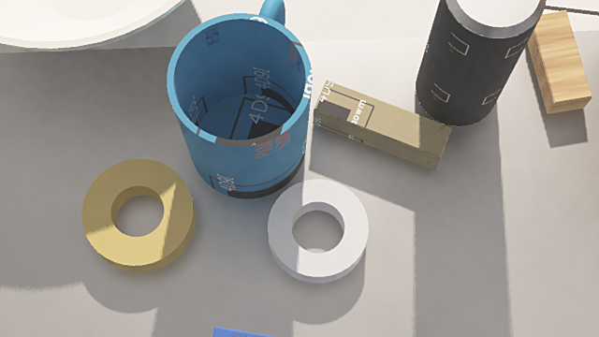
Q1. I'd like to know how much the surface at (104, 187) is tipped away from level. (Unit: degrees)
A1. 0 deg

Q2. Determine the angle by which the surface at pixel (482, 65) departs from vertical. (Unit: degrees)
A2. 0 deg

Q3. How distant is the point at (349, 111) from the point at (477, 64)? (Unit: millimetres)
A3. 97 mm

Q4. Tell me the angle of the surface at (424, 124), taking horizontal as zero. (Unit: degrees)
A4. 0 deg

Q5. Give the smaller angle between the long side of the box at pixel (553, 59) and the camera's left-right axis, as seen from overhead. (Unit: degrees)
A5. 80 deg

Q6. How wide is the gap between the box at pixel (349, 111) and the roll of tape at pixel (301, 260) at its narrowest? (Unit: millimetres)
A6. 37 mm

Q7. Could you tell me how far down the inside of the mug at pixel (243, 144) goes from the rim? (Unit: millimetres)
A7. 99 mm

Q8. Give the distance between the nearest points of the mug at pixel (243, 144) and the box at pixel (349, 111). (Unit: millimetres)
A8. 6 mm

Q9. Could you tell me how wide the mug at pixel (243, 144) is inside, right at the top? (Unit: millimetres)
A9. 71 mm

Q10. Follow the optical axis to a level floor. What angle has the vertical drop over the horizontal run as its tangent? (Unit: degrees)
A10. 71 deg

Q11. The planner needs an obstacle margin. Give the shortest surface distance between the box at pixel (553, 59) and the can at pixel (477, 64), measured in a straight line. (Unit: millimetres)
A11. 28 mm

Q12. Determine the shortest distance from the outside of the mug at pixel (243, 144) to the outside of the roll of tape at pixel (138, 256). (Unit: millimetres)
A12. 11 mm

